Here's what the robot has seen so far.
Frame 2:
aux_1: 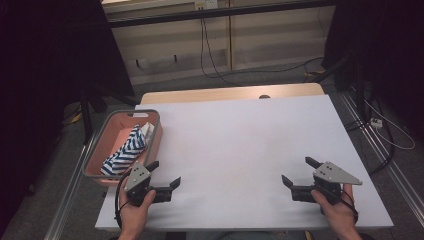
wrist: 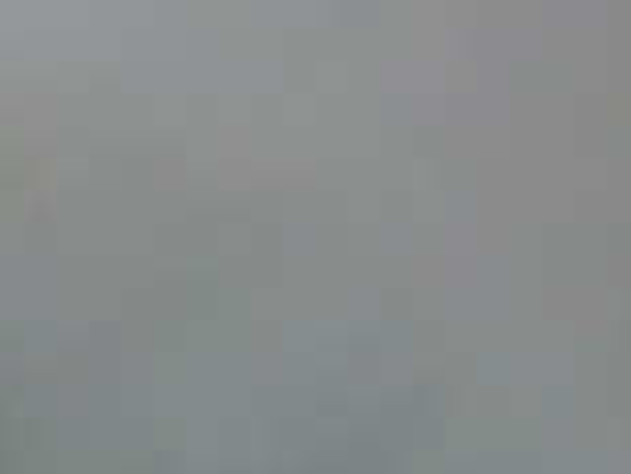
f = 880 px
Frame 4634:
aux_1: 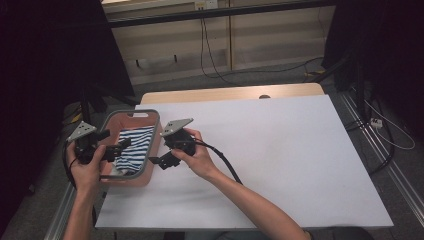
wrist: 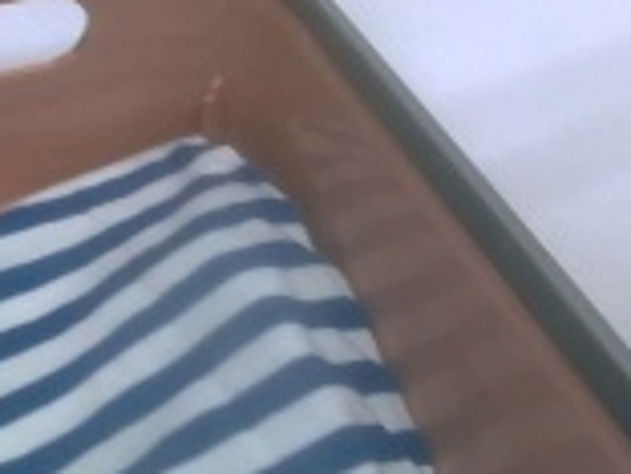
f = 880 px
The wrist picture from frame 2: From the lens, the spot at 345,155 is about ten inches away.
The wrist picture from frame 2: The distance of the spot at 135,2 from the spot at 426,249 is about six inches.
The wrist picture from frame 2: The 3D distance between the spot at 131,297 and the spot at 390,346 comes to two inches.
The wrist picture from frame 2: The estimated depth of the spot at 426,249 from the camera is nine inches.
